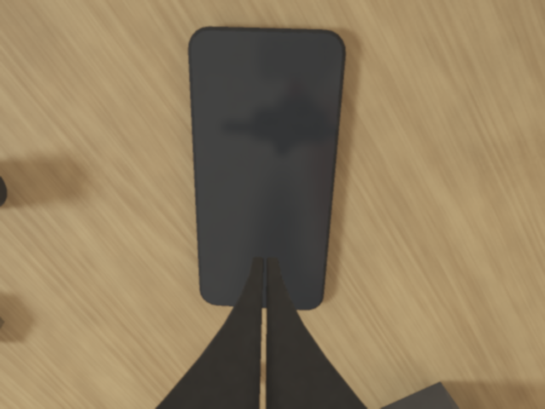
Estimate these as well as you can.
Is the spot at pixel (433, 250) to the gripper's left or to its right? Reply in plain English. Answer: With respect to the fingers, the spot at pixel (433, 250) is located on the right.
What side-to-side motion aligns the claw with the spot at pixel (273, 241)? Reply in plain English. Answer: Compared with the fingertips, the spot at pixel (273, 241) sits off to the side by 4 mm to the right.
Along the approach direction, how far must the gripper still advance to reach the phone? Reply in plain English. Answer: Measured along the approach axis, the fingertips are short of the phone by 82 mm.
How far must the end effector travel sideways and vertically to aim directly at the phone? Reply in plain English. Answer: To line the gripper up with the phone, it should move 1 mm to the left and 19 mm up.
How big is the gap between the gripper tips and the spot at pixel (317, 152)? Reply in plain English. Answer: From the end effector fingertips to the spot at pixel (317, 152) it is 87 mm.
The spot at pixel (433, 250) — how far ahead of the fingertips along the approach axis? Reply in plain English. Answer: The along-axis distance from the fingertips to the spot at pixel (433, 250) works out to 86 mm.
